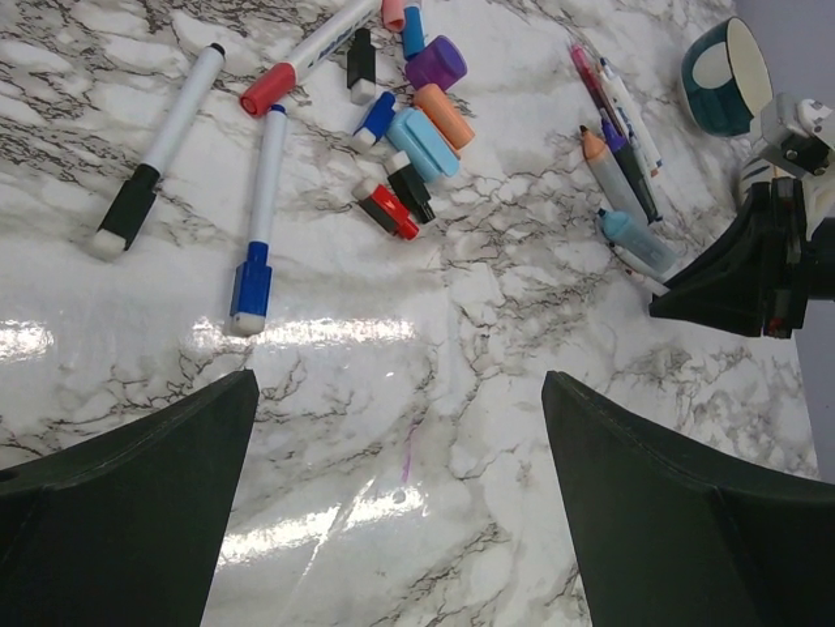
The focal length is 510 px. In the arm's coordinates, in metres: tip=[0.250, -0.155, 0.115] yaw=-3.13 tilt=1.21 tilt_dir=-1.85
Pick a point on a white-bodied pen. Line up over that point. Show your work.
White-bodied pen: at (118, 231)
Going straight down, the gripper lands at: (269, 404)
Offset right in the picture ≈ -0.069 m
Offset up in the picture ≈ 0.060 m
Picture right, in the arm's axes = (cos(yaw), sin(yaw)) = (cos(-3.13), sin(-3.13)) = (-1.000, -0.012)
Picture up, in the arm's axes = (-sin(yaw), cos(yaw)) = (0.012, -1.000)
Move = offset right × picture right + offset up × picture up = -0.069 × (-1.000, -0.012) + 0.060 × (0.012, -1.000) = (0.070, -0.059) m
Goal = tip + move = (0.250, -0.155) + (0.070, -0.059) = (0.320, -0.214) m
Length of the move = √(0.070² + (-0.059)²) = 0.092 m
Already lined up (within 0.02 m)? 0.092 ≥ 0.02, so no
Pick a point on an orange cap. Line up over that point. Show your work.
Orange cap: at (431, 97)
Going straight down, the gripper lands at: (269, 404)
Offset right in the picture ≈ 0.072 m
Offset up in the picture ≈ 0.175 m
Picture right, in the arm's axes = (cos(yaw), sin(yaw)) = (cos(-3.13), sin(-3.13)) = (-1.000, -0.012)
Picture up, in the arm's axes = (-sin(yaw), cos(yaw)) = (0.012, -1.000)
Move = offset right × picture right + offset up × picture up = 0.072 × (-1.000, -0.012) + 0.175 × (0.012, -1.000) = (-0.070, -0.176) m
Goal = tip + move = (0.250, -0.155) + (-0.070, -0.176) = (0.180, -0.331) m
Length of the move = √((-0.070)² + (-0.176)²) = 0.189 m
Already lined up (within 0.02 m)? 0.189 ≥ 0.02, so no
